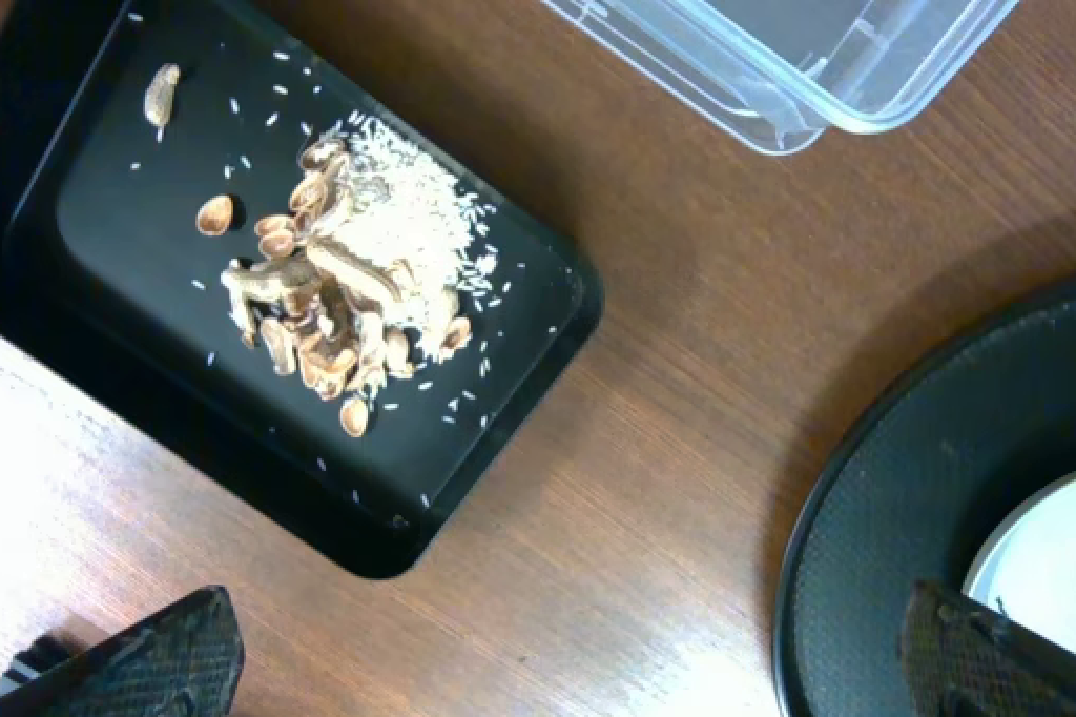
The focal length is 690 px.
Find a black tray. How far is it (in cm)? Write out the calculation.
Position in the image: (53, 240)
Endpoints: (132, 421), (357, 88)
Size in the image = √((357 − 132)² + (421 − 88)²) = 402 px
True size ≈ 18.8 cm
Distance = focal length × true size / size in the image = 690 × 18.8 / 402 = 32.3 cm
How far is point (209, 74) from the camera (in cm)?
31.6
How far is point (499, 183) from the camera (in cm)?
32.4
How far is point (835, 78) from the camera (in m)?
0.300
